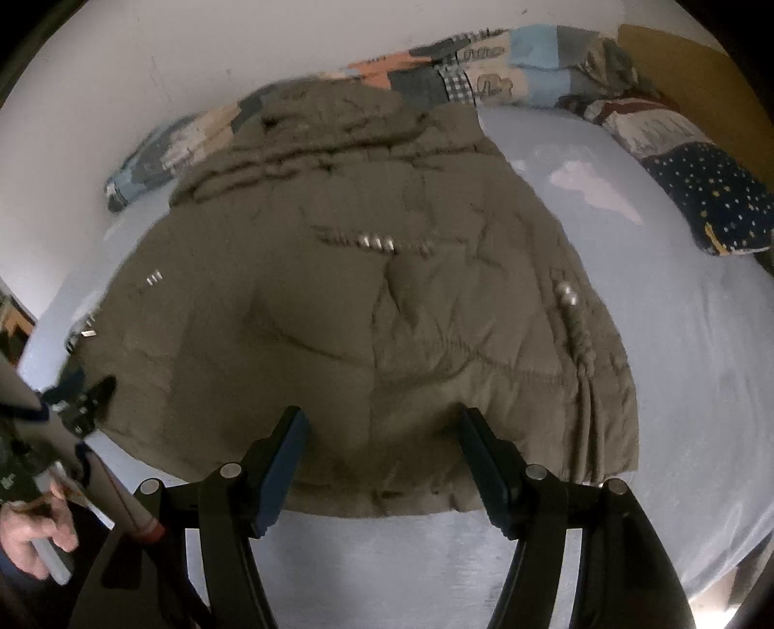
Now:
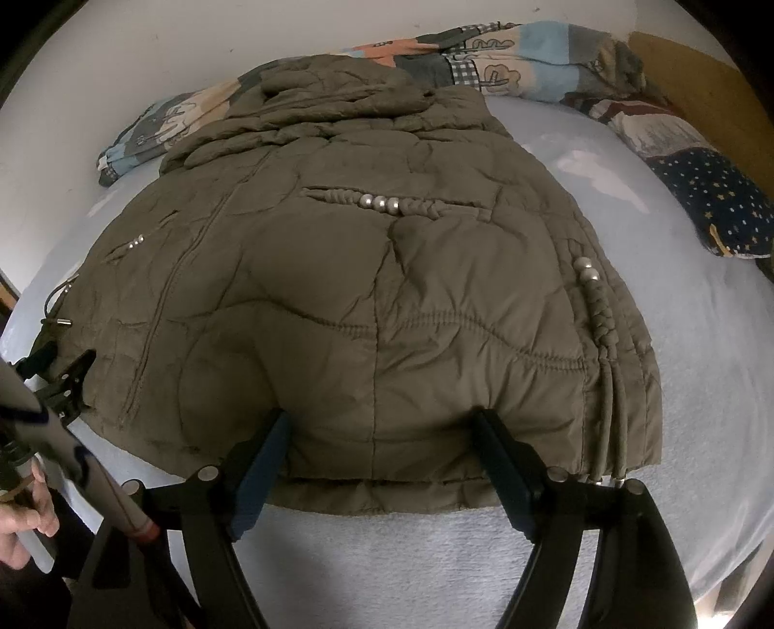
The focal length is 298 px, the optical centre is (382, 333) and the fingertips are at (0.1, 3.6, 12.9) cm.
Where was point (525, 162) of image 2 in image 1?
[514, 188]
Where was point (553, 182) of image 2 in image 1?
[539, 207]
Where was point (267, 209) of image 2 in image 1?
[276, 249]
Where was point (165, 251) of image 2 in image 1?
[184, 289]
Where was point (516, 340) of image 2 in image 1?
[499, 359]
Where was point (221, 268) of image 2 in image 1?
[238, 306]
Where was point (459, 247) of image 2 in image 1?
[447, 282]
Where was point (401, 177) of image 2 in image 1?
[396, 215]
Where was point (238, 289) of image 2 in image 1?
[254, 325]
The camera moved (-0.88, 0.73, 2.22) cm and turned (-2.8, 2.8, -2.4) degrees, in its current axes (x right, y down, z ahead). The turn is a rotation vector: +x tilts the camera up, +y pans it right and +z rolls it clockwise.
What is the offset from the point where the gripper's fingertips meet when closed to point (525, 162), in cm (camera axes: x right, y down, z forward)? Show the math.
Match in image 1: (514, 188)
Lens distortion: too large to triangulate
Depth by eye ≈ 19.9 cm
Right of the camera ≈ 12.1 cm
Down from the camera ≈ -14.4 cm
Offset = (right, down, depth) − fingertips = (12.1, -14.4, 19.9) − (0.1, 3.6, 12.9) = (12.0, -18.0, 7.0) cm
Between the fingers? no
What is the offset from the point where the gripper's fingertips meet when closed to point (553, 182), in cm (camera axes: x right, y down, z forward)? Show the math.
Match in image 1: (539, 207)
Lens distortion: too large to triangulate
Depth by eye ≈ 17.9 cm
Right of the camera ≈ 13.1 cm
Down from the camera ≈ -11.6 cm
Offset = (right, down, depth) − fingertips = (13.1, -11.6, 17.9) − (0.1, 3.6, 12.9) = (13.0, -15.2, 5.0) cm
Between the fingers? no
